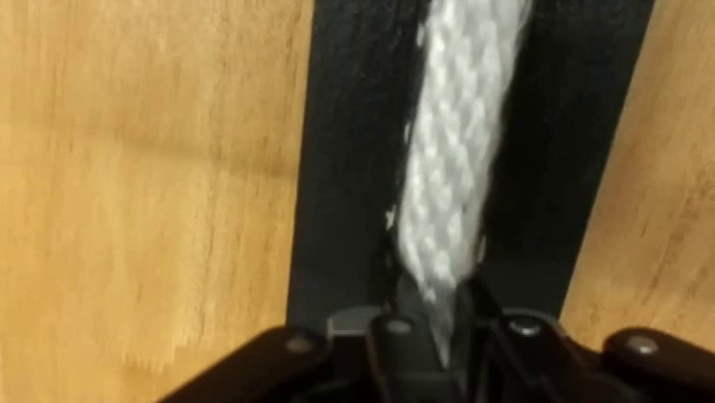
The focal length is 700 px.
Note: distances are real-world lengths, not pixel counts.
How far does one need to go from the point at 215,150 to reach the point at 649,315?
0.153 meters

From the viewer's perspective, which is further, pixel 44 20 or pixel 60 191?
pixel 60 191

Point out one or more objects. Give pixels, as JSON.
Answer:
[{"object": "rope", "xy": [472, 59]}]

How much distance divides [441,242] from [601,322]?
117mm

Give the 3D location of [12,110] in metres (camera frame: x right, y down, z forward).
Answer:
(-0.121, -0.032, 0.238)

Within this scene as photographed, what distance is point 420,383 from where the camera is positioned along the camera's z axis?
0.103 m

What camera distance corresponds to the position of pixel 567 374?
10.8 cm

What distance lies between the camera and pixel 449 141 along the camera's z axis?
145 millimetres

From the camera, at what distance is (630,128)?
213mm

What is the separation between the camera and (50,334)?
0.277 meters

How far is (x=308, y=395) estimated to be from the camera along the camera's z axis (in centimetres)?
11.4

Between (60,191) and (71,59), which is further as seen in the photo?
(60,191)

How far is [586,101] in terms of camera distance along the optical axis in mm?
154

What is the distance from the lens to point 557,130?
157mm

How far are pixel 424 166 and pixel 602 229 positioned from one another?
10.3 centimetres

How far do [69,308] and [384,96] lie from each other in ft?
0.580

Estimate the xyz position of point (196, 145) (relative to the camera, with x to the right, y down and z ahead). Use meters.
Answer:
(-0.055, -0.019, 0.234)
